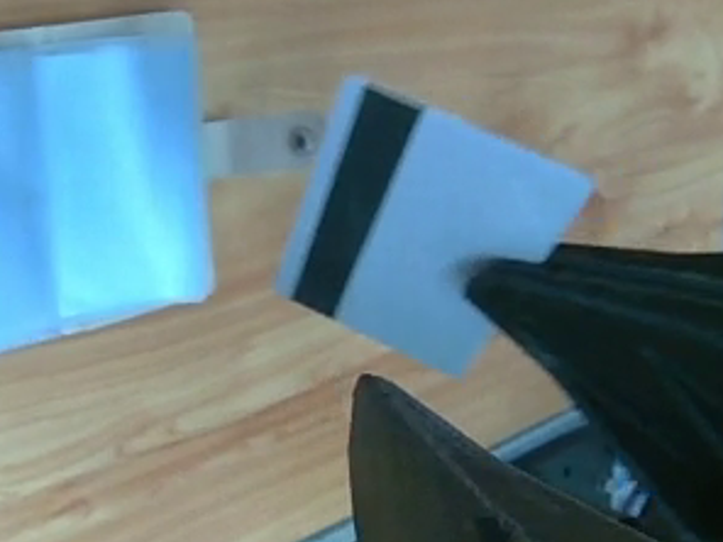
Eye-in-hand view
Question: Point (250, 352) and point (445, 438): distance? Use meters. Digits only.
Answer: 0.315

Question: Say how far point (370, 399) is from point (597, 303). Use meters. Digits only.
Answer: 0.104

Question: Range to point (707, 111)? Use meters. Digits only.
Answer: 0.686

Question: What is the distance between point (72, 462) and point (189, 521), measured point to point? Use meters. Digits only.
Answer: 0.068

